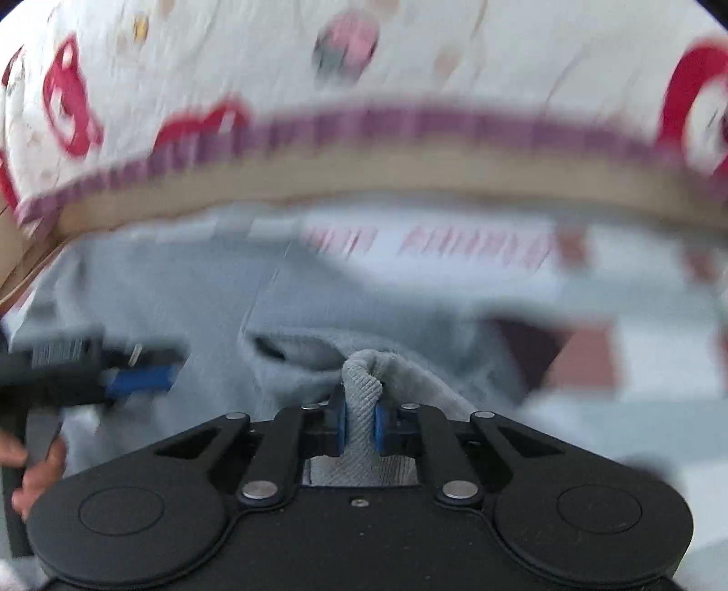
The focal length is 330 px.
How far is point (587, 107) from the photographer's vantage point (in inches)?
9.24

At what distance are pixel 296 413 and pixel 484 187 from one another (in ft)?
1.16

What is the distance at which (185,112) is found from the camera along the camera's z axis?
0.35 meters

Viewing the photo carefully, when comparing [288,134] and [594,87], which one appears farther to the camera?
[288,134]

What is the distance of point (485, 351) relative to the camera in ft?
0.83

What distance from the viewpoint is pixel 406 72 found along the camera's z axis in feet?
0.90

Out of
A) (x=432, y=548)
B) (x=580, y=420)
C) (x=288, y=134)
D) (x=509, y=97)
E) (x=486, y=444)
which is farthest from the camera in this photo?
(x=288, y=134)

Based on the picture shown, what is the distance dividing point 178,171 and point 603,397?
583 millimetres

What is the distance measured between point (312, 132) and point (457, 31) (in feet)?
0.65

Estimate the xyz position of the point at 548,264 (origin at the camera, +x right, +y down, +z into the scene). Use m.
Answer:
(0.189, -0.049, 0.302)

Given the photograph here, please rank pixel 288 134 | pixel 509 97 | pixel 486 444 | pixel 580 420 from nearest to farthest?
pixel 486 444
pixel 580 420
pixel 509 97
pixel 288 134

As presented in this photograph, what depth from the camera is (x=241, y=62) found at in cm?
29.4

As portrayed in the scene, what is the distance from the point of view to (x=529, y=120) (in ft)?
0.89

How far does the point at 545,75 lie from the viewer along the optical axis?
9.02 inches

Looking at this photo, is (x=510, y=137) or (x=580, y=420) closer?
(x=580, y=420)

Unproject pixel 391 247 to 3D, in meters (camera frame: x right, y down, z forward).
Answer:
(0.035, -0.071, 0.358)

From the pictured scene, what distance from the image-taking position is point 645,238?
0.30 meters

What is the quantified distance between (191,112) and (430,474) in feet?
1.56

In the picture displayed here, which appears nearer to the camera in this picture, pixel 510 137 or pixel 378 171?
pixel 510 137

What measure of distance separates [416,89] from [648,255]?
1.029ft

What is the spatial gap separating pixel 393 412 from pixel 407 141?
32.2 cm

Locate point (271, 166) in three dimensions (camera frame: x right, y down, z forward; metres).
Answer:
(-0.111, -0.191, 0.403)

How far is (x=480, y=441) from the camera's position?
0.263 ft
